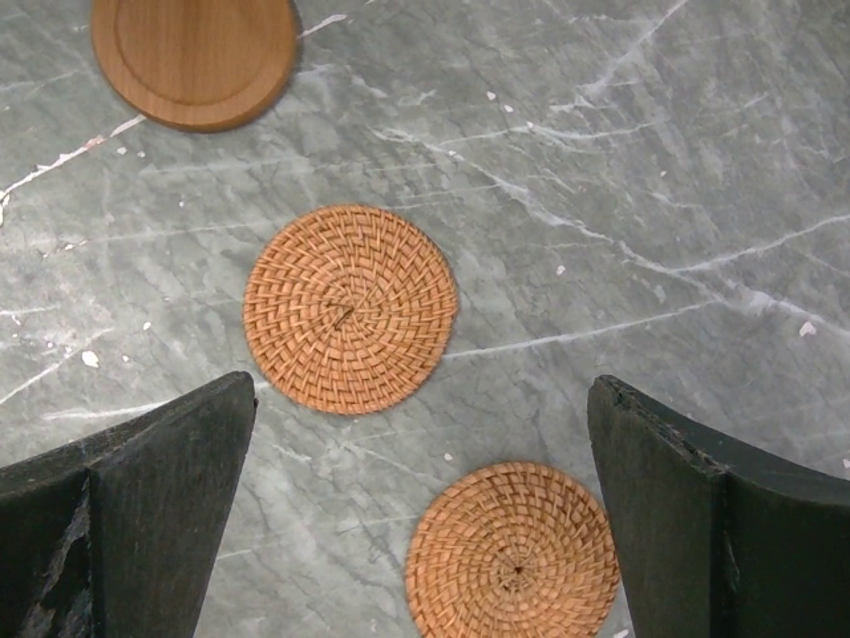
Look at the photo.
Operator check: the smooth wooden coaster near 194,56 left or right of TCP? Relative to my fingers, the smooth wooden coaster near 194,56 is on my left.
